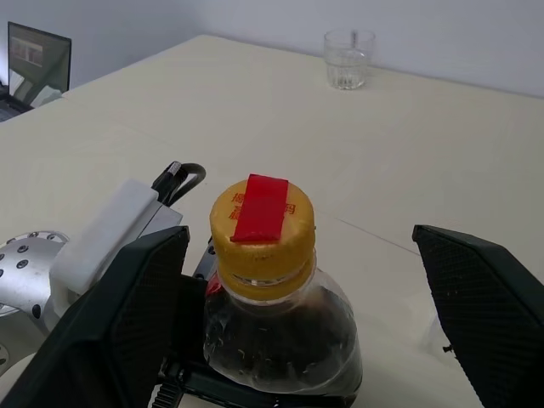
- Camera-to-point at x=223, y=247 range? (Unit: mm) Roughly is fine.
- 84mm
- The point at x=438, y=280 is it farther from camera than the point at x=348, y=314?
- no
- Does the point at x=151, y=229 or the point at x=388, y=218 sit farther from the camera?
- the point at x=388, y=218
